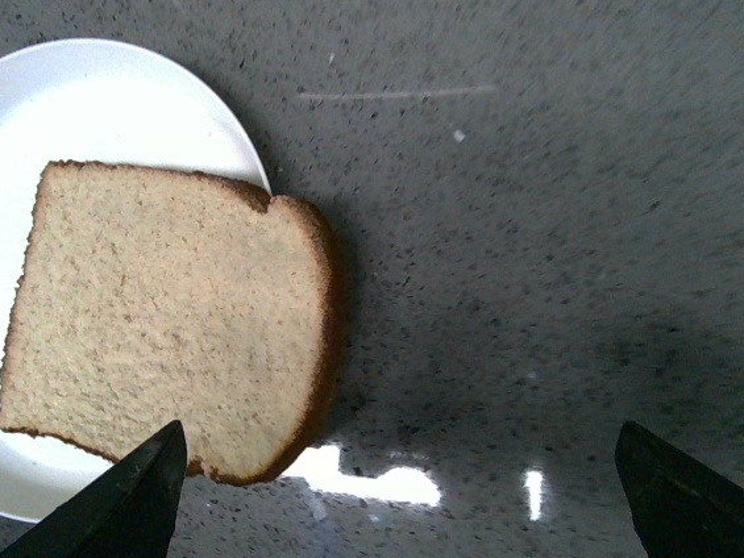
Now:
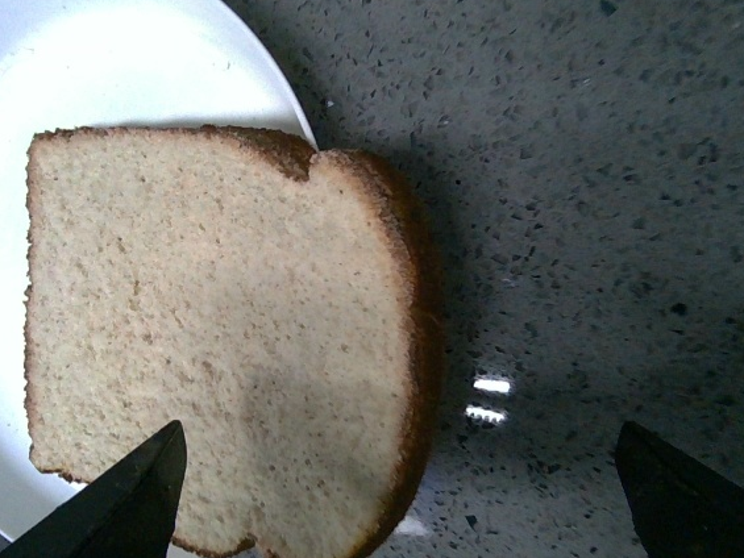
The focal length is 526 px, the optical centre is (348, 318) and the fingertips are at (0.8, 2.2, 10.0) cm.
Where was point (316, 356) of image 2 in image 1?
[260, 327]
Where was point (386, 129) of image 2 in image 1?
[318, 191]
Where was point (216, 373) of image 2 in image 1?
[183, 341]
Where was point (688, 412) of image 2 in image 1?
[499, 389]
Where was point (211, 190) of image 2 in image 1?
[195, 214]
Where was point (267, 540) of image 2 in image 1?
[211, 459]
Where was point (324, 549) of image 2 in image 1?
[253, 460]
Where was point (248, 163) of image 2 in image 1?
[226, 198]
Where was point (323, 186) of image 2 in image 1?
[276, 217]
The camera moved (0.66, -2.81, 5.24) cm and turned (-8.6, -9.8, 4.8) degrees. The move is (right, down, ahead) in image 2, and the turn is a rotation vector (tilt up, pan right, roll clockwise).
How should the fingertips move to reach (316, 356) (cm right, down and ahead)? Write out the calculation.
Match in image 1: (260, 327)
Lens distortion: small
Corrected for the turn = (260, 327) rotated by (8.6, 9.8, -4.8) degrees = (348, 252)
Parallax in y = 252 - 356 = -104 px
Pixels from centre = 252 - 318 = -66 px
Depth = (focal length × move down - pixels from centre × move ahead) / parallax = (526 × (-2.81) - (-66) × 5.24) / (-104) = (-1478.06 - (-345.84)) / (-104) = -1132.22 / (-104) = 10.9 cm
Right of the camera = (x - centre x) × depth / focal length = (316 - 348) × 10.9 / 526 = -0.7 cm
Down from the camera = (y - centre y) × depth / focal length = (356 - 318) × 10.9 / 526 = 0.8 cm
From the fingertips = (right, down, depth) - fingertips = (-0.7, 0.8, 10.9) - (0.8, 2.2, 10.0) = (-1.5, -1.4, 0.9) cm
Would closing now pinch that exact spot? maybe
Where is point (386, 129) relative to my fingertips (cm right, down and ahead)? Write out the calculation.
Match in image 1: (318, 191)
Lens distortion: small
Corrected for the turn = (318, 191) rotated by (8.6, 9.8, -4.8) degrees = (395, 102)
Parallax in y = 102 - 129 = -27 px
Pixels from centre = 102 - 318 = -216 px
Depth = (focal length × move down - pixels from centre × move ahead) / parallax = (526 × (-2.81) - (-216) × 5.24) / (-27) = (-1478.06 - (-1131.84)) / (-27) = -346.22 / (-27) = 12.8 cm
Right of the camera = (x - centre x) × depth / focal length = (386 - 348) × 12.8 / 526 = 0.9 cm
Down from the camera = (y - centre y) × depth / focal length = (129 - 318) × 12.8 / 526 = -4.6 cm
From the fingertips = (right, down, depth) - fingertips = (0.9, -4.6, 12.8) - (0.8, 2.2, 10.0) = (0.1, -6.8, 2.8) cm
Would closing now pinch that exact spot? no
